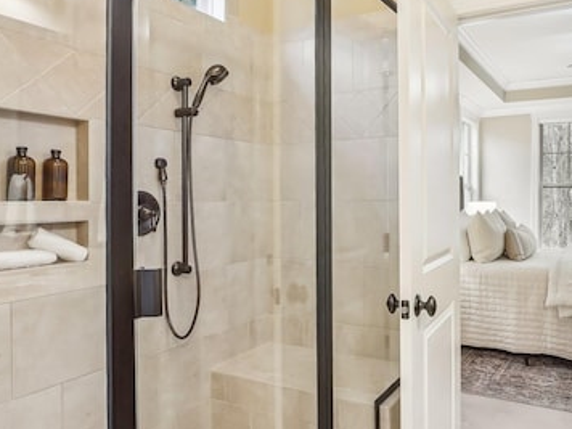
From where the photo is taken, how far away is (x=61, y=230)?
5.21 feet

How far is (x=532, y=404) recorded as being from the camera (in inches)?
106

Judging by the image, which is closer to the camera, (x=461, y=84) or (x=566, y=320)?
(x=566, y=320)

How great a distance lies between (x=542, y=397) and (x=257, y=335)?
6.57ft

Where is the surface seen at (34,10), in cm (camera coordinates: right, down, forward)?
(-73, -62, 154)

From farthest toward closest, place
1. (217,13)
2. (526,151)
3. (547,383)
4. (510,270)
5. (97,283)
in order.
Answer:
(526,151)
(510,270)
(547,383)
(217,13)
(97,283)

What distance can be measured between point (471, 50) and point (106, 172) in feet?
13.2

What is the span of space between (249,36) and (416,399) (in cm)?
152

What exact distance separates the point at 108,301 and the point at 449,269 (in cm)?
128

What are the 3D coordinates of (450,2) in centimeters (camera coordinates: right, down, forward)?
(72, -93, 189)

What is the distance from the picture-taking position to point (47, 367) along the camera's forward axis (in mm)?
1612

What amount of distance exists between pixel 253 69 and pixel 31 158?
0.85 m

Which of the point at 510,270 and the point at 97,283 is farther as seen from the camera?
the point at 510,270

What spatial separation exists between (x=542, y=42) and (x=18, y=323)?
430 centimetres

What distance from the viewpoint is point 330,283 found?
175 cm

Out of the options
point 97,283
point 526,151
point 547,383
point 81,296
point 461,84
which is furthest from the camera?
point 526,151

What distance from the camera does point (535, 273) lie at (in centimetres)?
339

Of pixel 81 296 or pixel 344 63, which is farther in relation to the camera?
pixel 344 63

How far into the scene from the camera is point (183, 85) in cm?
179

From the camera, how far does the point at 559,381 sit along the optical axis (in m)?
2.97

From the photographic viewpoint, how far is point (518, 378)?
10.1 feet

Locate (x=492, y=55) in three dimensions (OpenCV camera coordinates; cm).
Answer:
(210, -162, 435)

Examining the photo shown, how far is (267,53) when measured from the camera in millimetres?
1957
